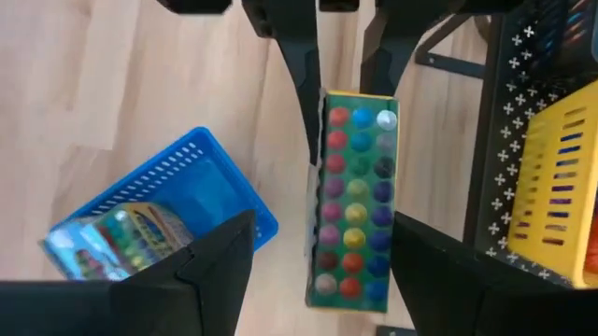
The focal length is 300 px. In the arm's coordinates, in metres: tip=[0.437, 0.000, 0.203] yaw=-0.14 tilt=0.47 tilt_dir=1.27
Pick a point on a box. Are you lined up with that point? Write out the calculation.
Box: pixel (354, 200)
Going straight down, the gripper lands at: (325, 221)
Error right in the picture ≈ 0.007 m
Error up in the picture ≈ 0.007 m
Picture right, in the arm's axes = (cos(yaw), sin(yaw)) = (cos(-0.14), sin(-0.14)) = (0.990, -0.140)
Picture up, in the arm's axes = (-sin(yaw), cos(yaw)) = (0.140, 0.990)
Move = error right × picture right + error up × picture up = 0.007 × (0.990, -0.140) + 0.007 × (0.140, 0.990) = (0.008, 0.006) m
Goal = tip + move = (0.437, 0.000) + (0.008, 0.006) = (0.445, 0.006) m
Length of the move = √(0.008² + 0.006²) = 0.010 m
Lined up (within 0.02 m)? 0.010 < 0.02, so yes
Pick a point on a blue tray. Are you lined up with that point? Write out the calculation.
Blue tray: pixel (188, 197)
Going straight down, the gripper lands at: (325, 221)
Error right in the picture ≈ -0.104 m
Error up in the picture ≈ 0.011 m
Picture right, in the arm's axes = (cos(yaw), sin(yaw)) = (cos(-0.14), sin(-0.14)) = (0.990, -0.140)
Picture up, in the arm's axes = (-sin(yaw), cos(yaw)) = (0.140, 0.990)
Move = error right × picture right + error up × picture up = -0.104 × (0.990, -0.140) + 0.011 × (0.140, 0.990) = (-0.101, 0.025) m
Goal = tip + move = (0.437, 0.000) + (-0.101, 0.025) = (0.336, 0.025) m
Length of the move = √((-0.101)² + 0.025²) = 0.104 m
Lined up (within 0.02 m)? 0.104 ≥ 0.02, so no
